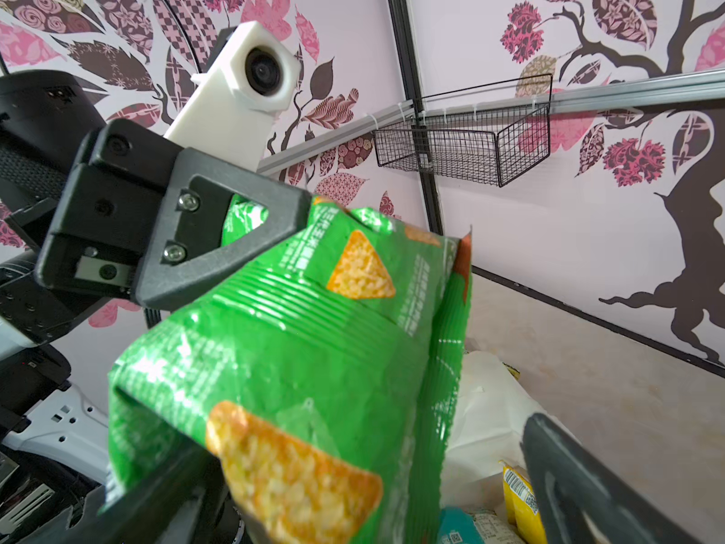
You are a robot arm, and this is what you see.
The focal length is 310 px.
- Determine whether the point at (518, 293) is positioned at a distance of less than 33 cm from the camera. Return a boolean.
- false
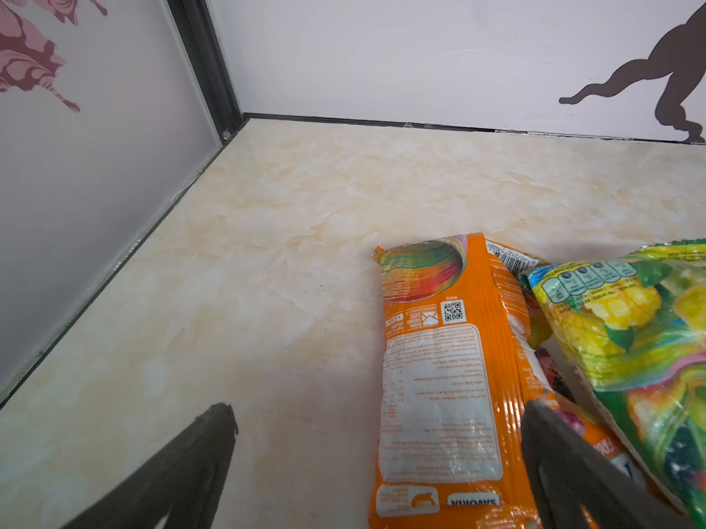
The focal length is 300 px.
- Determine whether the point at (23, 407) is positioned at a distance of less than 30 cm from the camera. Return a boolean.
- true
